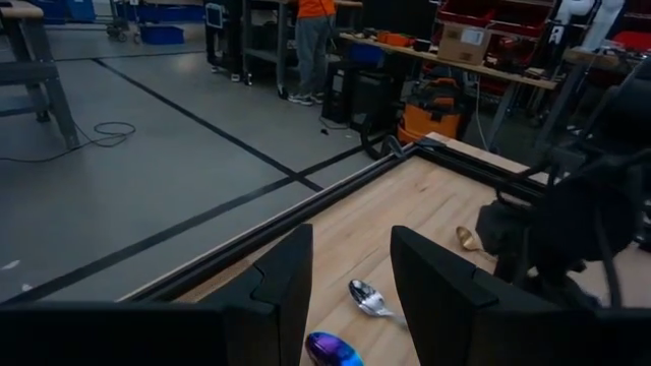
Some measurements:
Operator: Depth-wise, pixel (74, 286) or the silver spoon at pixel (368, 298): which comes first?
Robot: the silver spoon at pixel (368, 298)
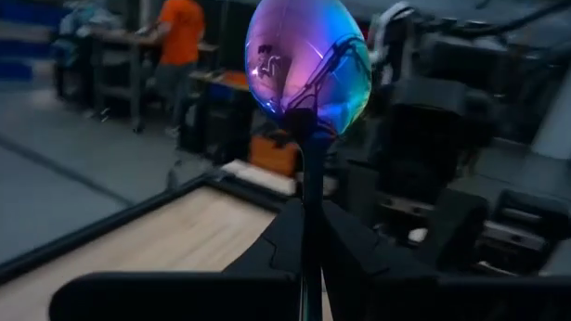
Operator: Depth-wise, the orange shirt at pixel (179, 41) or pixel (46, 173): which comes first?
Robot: pixel (46, 173)
